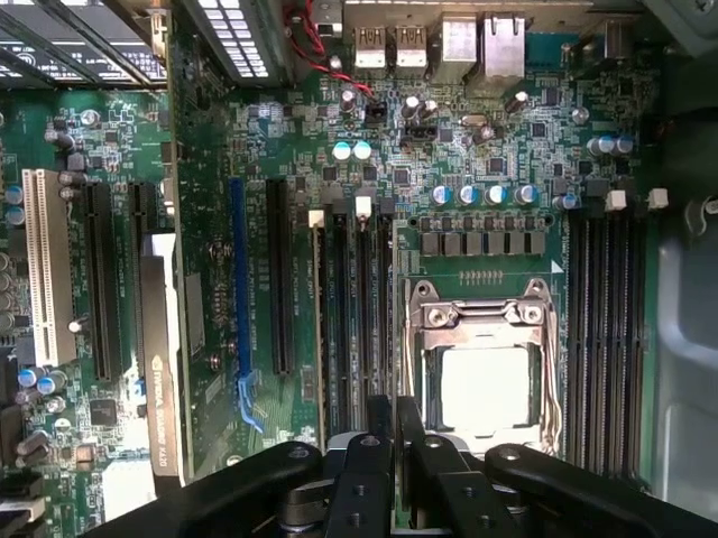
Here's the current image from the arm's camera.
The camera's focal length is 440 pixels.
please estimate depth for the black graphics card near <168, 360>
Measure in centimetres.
It's 14.0cm away.

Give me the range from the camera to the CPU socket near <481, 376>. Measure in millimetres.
Roughly 210mm.

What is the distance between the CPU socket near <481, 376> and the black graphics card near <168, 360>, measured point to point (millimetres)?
Roughly 140mm.

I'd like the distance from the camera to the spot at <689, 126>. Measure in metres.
Close to 0.196m.

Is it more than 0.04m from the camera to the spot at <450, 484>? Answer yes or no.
Yes

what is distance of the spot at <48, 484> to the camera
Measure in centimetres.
Estimated at 20.9cm.

